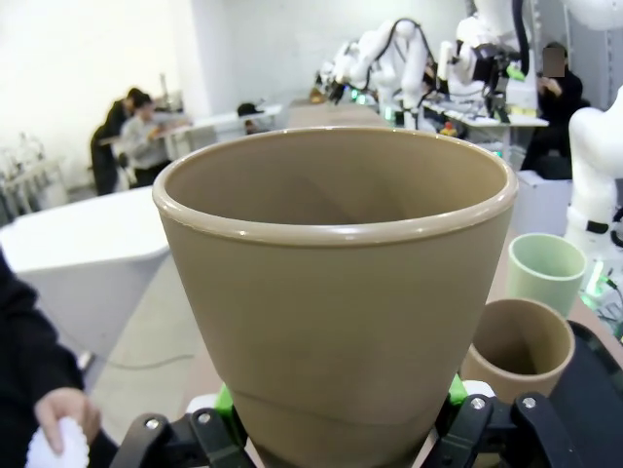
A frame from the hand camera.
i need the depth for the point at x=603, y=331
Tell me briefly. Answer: Close to 0.37 m.
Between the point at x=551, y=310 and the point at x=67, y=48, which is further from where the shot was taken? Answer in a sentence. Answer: It would be the point at x=67, y=48.
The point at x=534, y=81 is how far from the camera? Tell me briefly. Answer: Estimated at 1.58 m.
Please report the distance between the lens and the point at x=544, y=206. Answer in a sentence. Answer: That's 1.88 m.
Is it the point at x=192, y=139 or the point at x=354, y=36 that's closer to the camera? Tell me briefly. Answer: Going with the point at x=192, y=139.
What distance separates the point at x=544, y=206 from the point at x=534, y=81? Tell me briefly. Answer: Close to 0.77 m.
